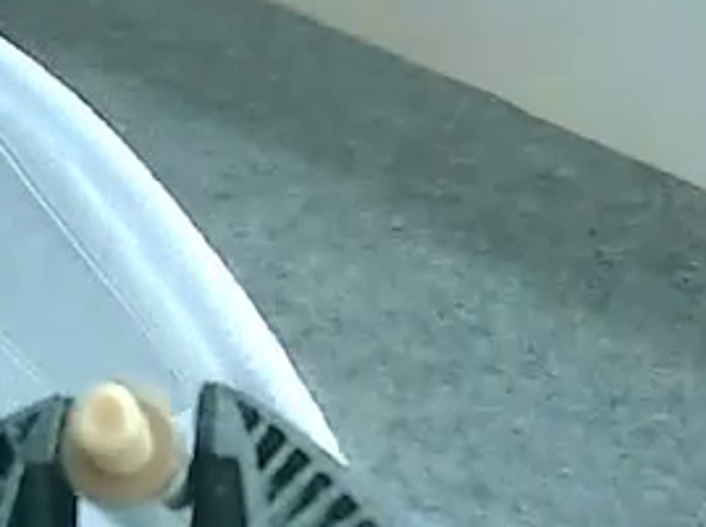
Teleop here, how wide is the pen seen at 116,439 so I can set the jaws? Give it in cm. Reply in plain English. 1.2 centimetres
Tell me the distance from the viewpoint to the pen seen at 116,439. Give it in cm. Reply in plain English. The pen seen at 116,439 sits about 11.7 centimetres away.
